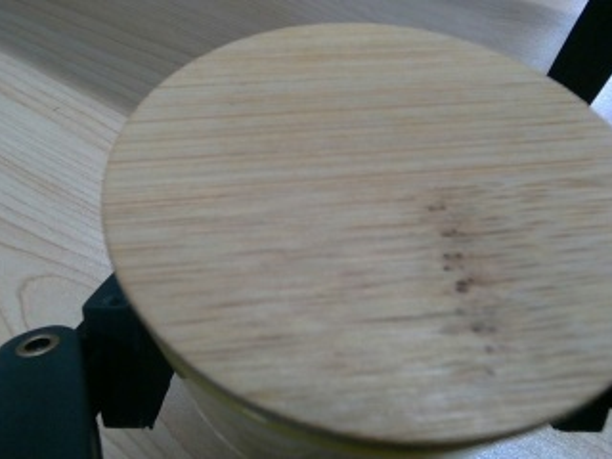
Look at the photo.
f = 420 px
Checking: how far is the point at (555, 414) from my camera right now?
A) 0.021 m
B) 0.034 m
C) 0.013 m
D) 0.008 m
B
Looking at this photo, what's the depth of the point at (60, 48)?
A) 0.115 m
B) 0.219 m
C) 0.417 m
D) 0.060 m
B
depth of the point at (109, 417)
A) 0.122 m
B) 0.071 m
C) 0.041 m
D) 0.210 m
B
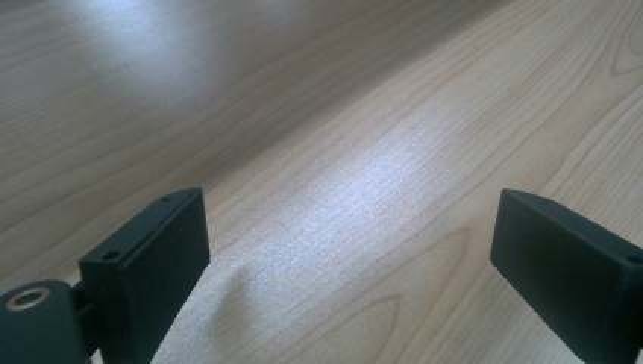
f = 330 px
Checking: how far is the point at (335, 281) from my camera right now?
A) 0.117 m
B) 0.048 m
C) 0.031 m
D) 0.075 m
A
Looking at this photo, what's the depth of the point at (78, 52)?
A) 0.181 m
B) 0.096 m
A
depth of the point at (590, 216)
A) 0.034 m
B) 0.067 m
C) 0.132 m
C
